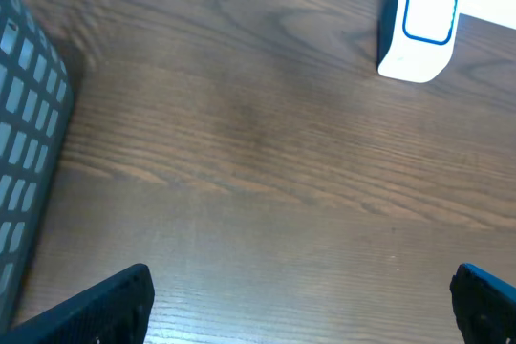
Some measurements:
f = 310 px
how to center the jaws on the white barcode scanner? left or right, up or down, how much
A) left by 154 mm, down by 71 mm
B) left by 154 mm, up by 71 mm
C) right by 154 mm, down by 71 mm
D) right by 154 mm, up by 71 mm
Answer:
D
